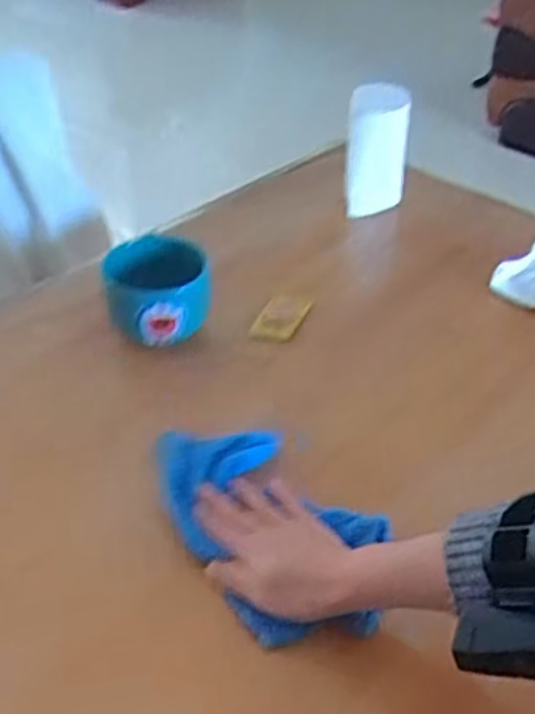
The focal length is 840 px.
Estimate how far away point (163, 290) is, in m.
0.81
